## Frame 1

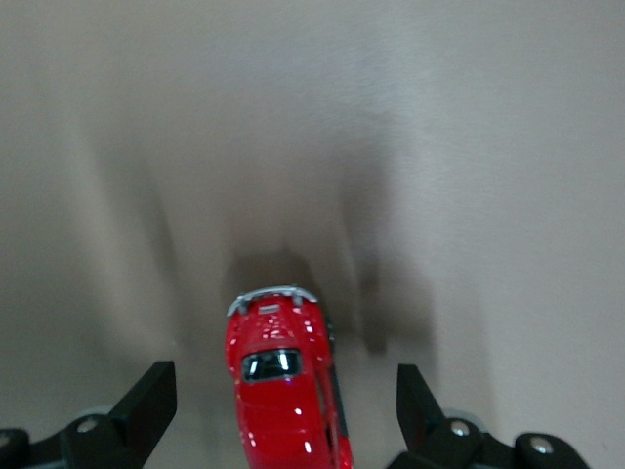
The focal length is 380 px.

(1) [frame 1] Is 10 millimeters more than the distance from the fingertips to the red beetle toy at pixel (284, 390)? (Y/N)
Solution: N
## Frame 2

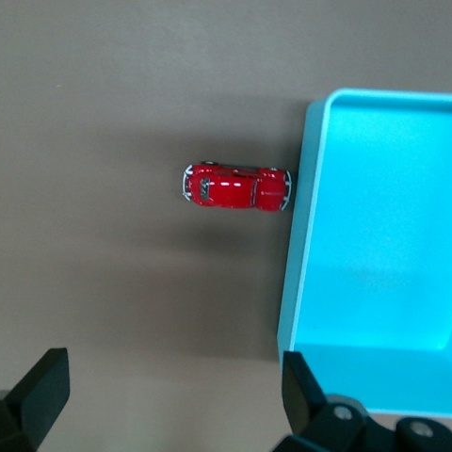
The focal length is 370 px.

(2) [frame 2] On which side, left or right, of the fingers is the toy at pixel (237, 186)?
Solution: right
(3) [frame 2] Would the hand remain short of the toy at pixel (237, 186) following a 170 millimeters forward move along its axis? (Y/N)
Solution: Y
